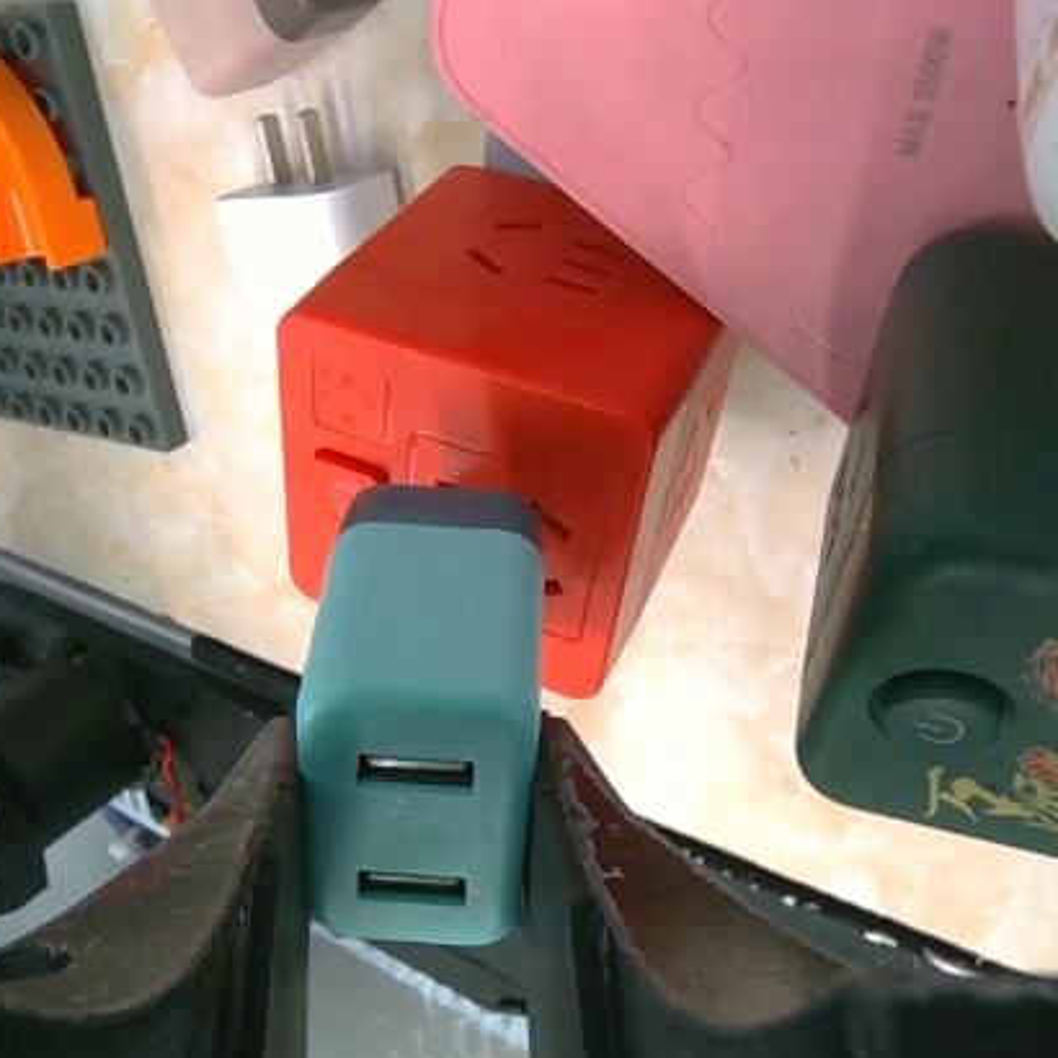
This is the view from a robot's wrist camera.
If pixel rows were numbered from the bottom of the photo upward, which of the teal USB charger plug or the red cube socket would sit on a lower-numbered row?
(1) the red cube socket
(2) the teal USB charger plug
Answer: (2) the teal USB charger plug
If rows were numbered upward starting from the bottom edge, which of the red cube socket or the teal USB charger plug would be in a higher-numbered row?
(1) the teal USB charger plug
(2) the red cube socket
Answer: (2) the red cube socket
